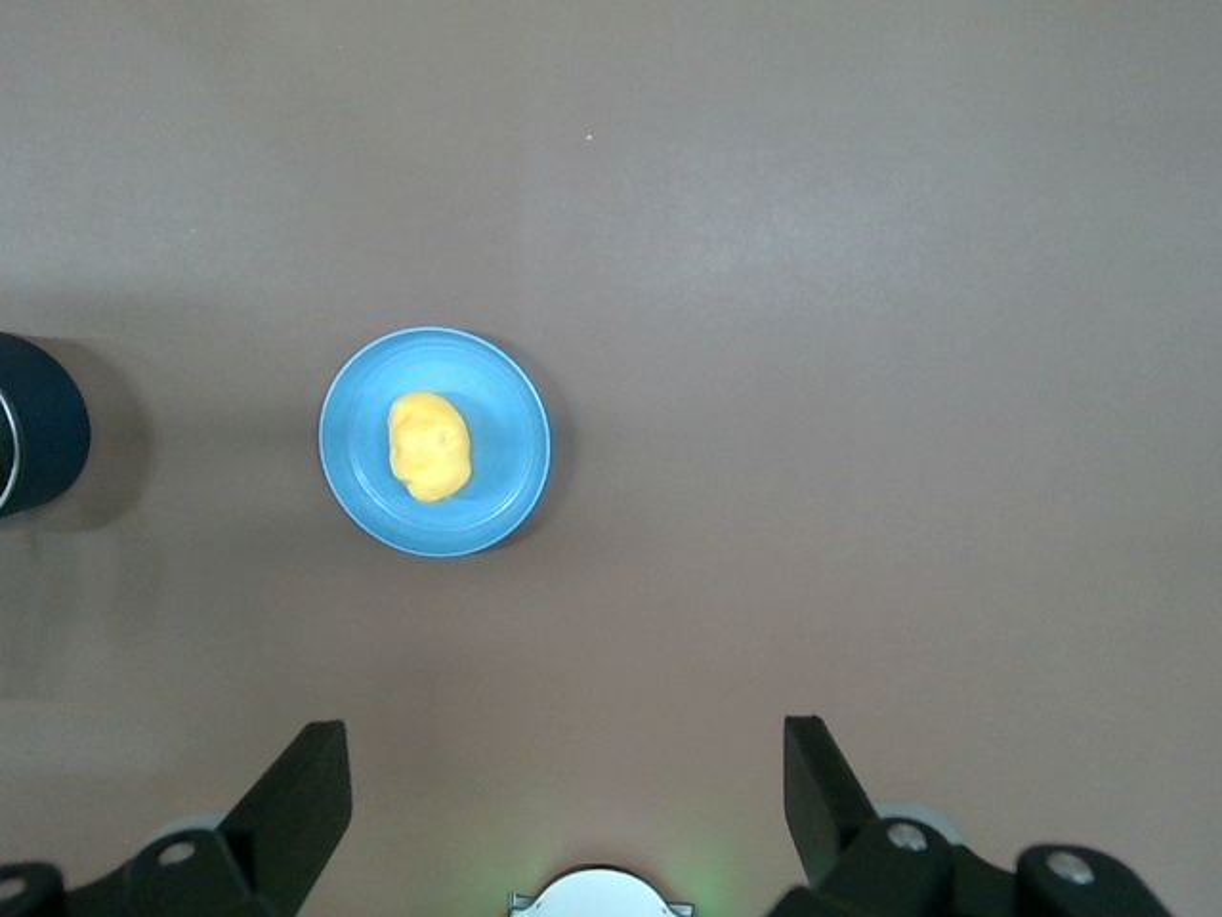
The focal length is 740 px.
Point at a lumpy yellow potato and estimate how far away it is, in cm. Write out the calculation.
Pixel: (430, 440)
Opposite edges: (426, 391), (432, 502)
Span in the image = sqrt((432 - 426)^2 + (502 - 391)^2) = 111 px
Real span ≈ 9.1 cm
Distance from the camera = focal length * real span / span in the image = 740 * 9.1 / 111 = 60.7 cm
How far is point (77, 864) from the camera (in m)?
0.739
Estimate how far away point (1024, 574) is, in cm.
65.3
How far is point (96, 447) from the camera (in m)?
0.657
